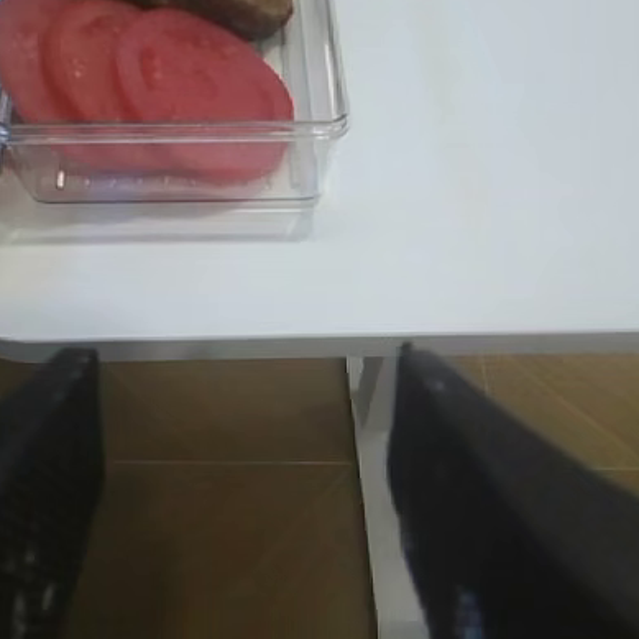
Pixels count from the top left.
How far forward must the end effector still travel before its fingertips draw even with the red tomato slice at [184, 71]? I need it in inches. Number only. 9
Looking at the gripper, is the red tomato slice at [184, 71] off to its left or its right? left
